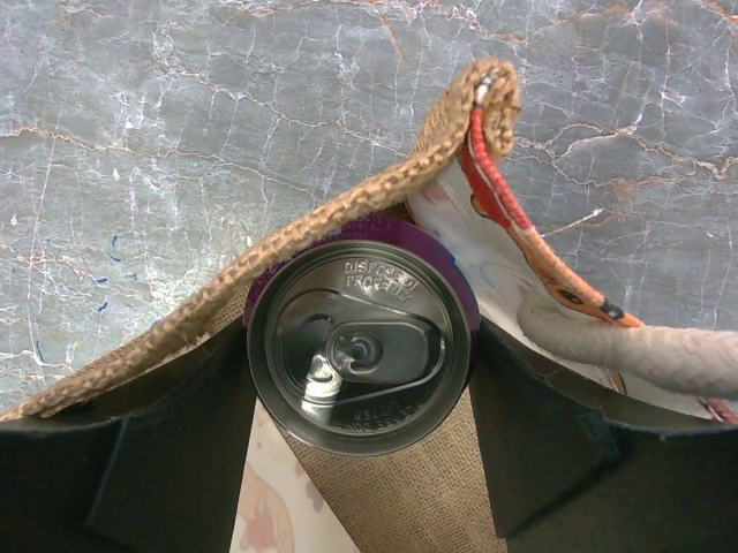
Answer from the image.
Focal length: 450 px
From the lens, pixel (x=460, y=125) is about 2.4 inches away.
From the lens, pixel (x=248, y=30) is about 8.2 inches away.
From the lens, pixel (x=190, y=512) is about 3.6 inches away.
From the lens, pixel (x=359, y=484) is about 9.2 inches away.
From the lens, pixel (x=213, y=476) is about 4.2 inches away.
From the lens, pixel (x=376, y=233) is about 4.3 inches away.
The photo places pixel (x=488, y=197) at a depth of 2.7 inches.
